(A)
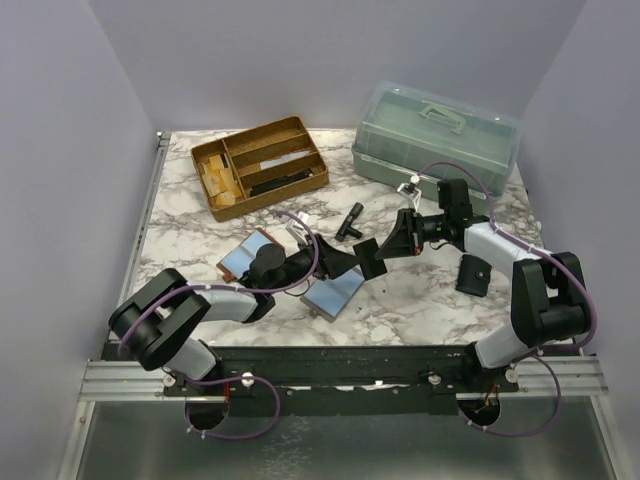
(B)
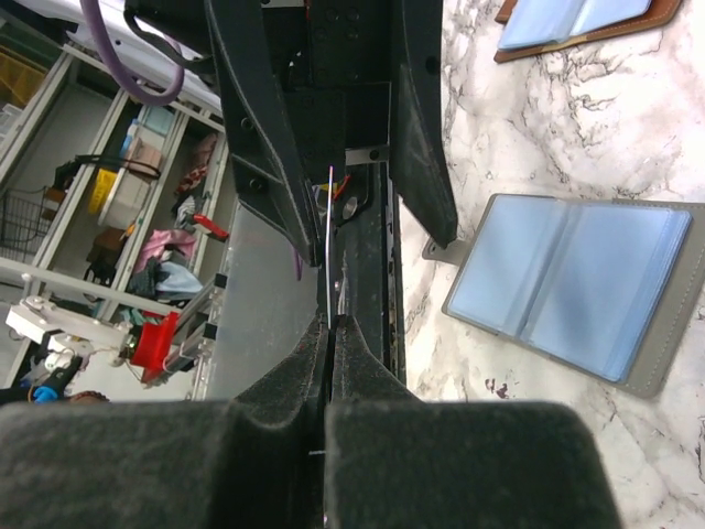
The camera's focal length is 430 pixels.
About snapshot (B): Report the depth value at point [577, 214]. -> 280 mm.
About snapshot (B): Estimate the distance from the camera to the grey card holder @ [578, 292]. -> Roughly 254 mm from the viewpoint.
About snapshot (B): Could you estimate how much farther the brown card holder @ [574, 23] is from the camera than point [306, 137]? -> Approximately 112 mm.
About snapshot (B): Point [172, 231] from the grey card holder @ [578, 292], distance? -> Straight line: 2301 mm.
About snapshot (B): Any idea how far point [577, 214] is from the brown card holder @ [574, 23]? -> About 163 mm, straight-line.
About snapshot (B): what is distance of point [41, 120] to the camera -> 2219 mm, roughly.
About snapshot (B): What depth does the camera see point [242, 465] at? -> I'd estimate 43 mm.
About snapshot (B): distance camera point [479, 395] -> Roughly 297 mm from the viewpoint.
